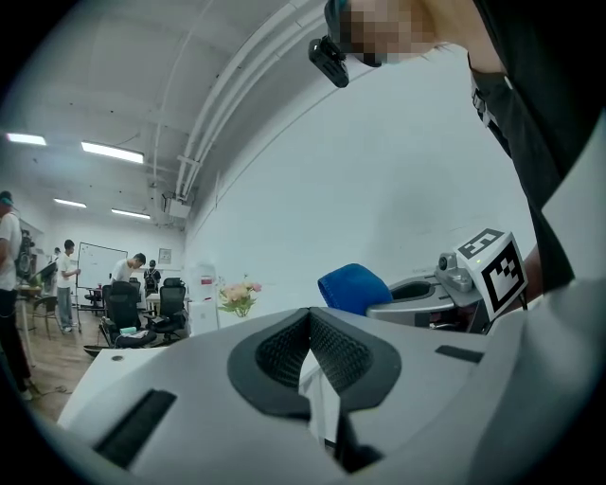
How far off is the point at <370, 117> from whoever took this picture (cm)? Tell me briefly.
Approximately 50.0 cm.
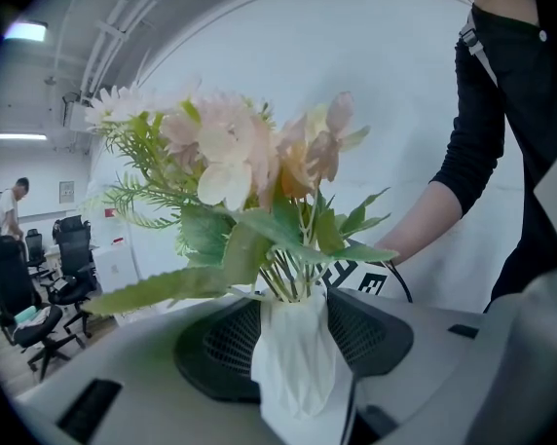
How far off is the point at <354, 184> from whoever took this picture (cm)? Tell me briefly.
Approximately 31.5 cm.
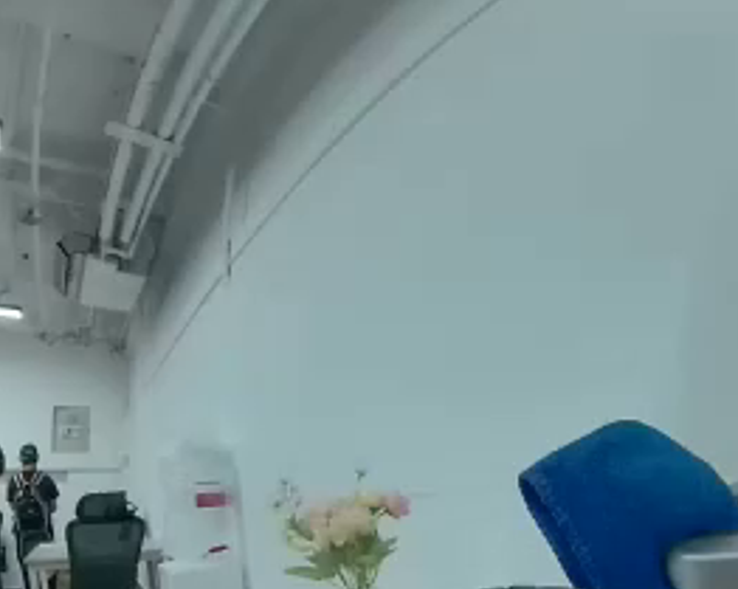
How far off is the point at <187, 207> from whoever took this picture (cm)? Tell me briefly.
Approximately 312.3 cm.
